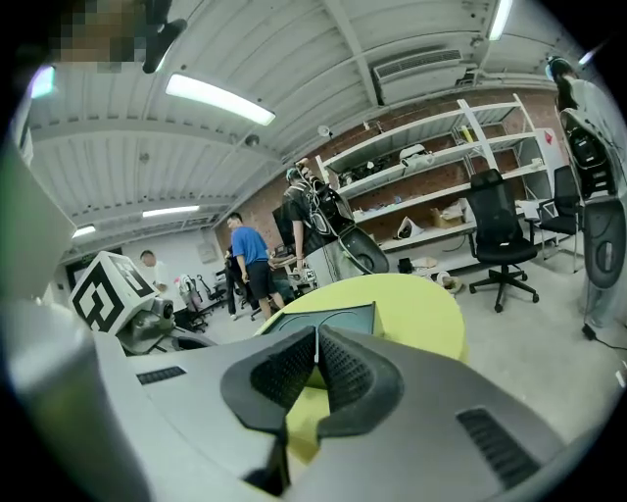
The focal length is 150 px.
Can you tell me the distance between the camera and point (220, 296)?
4.435m

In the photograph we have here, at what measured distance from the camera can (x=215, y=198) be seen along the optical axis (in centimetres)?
348.3

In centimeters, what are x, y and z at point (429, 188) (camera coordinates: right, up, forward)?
(172.0, 100.5, 185.7)

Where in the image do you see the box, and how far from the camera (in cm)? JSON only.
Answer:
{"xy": [328, 319], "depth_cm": 30.3}

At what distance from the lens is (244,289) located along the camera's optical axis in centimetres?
238.6

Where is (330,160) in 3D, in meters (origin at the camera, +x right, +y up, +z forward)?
(0.179, 1.273, 1.816)

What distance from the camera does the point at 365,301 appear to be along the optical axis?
0.483 meters

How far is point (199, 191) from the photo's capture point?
2.872m

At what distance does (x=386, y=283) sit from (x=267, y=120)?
7.185ft

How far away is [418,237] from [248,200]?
12.981 feet

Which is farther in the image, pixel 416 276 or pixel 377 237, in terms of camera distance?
pixel 377 237

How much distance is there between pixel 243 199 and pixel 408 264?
12.961 ft

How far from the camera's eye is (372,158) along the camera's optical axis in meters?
2.061

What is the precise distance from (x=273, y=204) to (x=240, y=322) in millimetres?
2709

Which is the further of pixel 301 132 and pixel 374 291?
pixel 301 132

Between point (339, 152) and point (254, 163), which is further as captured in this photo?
point (254, 163)

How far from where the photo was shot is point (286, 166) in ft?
9.152

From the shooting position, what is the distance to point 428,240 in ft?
6.666
